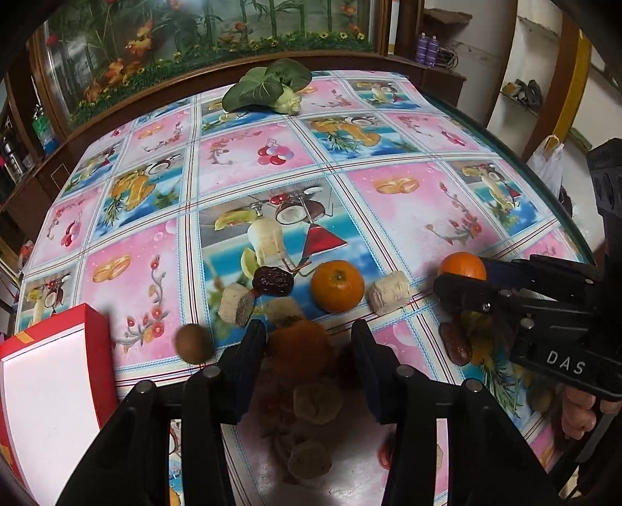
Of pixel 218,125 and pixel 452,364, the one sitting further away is pixel 218,125.
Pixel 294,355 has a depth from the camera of 4.3 in.
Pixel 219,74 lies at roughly 31.0 in from the camera.
